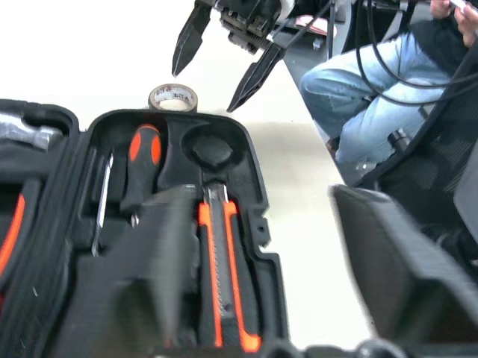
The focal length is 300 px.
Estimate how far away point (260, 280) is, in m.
0.198
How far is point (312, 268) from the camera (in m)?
0.231
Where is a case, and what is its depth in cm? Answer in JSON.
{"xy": [52, 268], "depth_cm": 17.4}
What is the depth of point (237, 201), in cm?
23.4
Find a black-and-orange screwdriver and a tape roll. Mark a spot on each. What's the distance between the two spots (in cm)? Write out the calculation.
Black-and-orange screwdriver: at (145, 147), depth: about 24.2 cm
Tape roll: at (172, 96), depth: about 31.2 cm
Gap across the image: about 6.2 cm
Depth gap = 31.2 - 24.2 = 7.0 cm
Total distance = sqrt(gap across the image^2 + depth gap^2) = sqrt(6.2^2 + 7.0^2) = 9.4 cm
